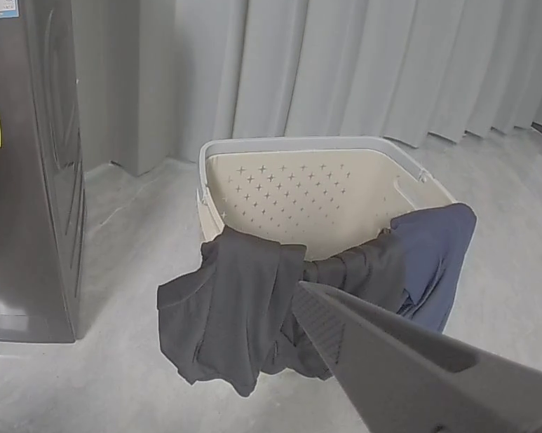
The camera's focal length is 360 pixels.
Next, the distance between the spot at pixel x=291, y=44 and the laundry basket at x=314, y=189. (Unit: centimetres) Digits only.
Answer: 44.5
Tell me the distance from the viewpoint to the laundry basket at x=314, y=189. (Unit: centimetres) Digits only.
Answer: 74.4
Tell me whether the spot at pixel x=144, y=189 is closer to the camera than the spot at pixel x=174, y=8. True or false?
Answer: False.
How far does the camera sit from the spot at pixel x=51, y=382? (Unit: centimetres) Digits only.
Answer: 56.7
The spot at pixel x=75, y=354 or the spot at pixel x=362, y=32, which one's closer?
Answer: spot at pixel x=75, y=354
